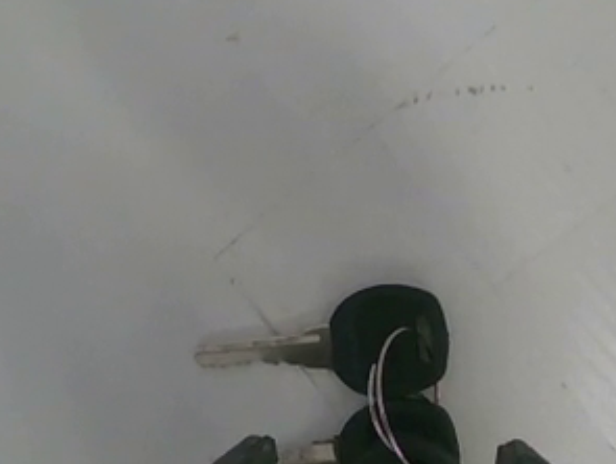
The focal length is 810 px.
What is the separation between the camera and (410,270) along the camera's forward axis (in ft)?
0.632

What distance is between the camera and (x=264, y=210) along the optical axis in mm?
204

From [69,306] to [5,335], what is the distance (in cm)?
2.1

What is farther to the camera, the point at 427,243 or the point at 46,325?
the point at 46,325

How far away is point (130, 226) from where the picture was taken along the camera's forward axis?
0.701ft

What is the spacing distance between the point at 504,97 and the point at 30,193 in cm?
12.3

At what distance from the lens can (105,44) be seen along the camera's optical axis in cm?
21.8

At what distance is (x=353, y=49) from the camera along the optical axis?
200 millimetres

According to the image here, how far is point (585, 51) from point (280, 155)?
75mm

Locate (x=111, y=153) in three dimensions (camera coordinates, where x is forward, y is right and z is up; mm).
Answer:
(216, -49, 19)

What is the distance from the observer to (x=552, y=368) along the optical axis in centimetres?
18.2

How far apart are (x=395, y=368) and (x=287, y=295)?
3.4cm

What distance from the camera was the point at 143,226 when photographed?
21.3 centimetres

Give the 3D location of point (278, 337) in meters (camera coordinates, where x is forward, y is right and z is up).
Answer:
(0.201, -0.007, -0.026)

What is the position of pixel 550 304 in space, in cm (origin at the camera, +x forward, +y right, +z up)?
(18.3, 5.6, -1.6)

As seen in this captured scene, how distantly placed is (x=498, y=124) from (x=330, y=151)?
0.040m

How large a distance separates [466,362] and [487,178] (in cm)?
4.3

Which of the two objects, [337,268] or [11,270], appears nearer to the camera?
[337,268]

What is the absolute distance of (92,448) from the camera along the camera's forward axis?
0.213 m

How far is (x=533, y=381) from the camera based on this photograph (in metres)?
0.183
